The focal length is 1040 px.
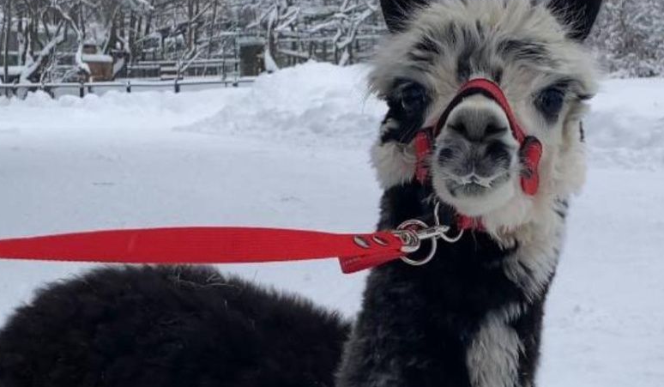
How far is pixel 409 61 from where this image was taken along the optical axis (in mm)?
2076

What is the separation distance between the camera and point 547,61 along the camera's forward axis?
2.04 meters

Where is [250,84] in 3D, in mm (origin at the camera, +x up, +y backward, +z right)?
(3360, -32238, -2499)

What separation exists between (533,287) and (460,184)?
294 mm

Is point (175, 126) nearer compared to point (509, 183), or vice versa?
point (509, 183)

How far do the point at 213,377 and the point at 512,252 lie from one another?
0.78 meters

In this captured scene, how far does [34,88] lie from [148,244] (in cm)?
3236

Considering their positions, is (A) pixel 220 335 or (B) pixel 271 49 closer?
(A) pixel 220 335

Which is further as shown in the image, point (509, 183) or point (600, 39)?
point (600, 39)

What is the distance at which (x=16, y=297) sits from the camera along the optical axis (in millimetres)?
6812

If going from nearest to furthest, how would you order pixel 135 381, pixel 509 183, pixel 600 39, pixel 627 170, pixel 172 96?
pixel 509 183 → pixel 135 381 → pixel 627 170 → pixel 600 39 → pixel 172 96

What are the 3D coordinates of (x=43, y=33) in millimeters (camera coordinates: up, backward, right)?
(6196, -40656, -11210)

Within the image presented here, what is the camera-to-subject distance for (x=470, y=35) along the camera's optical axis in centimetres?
204

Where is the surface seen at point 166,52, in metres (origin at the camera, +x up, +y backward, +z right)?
(5.61, -41.72, -6.59)

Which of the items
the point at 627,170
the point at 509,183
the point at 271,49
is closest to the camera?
the point at 509,183

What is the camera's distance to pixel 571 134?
2132 millimetres

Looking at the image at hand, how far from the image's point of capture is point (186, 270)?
2.90 m

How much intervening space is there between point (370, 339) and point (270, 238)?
29 cm

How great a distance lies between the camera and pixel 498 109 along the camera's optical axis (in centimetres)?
187

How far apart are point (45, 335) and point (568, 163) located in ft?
4.46

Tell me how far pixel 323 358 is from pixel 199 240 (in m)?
0.48

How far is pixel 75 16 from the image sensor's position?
36.1m

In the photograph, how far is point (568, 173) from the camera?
2072 mm
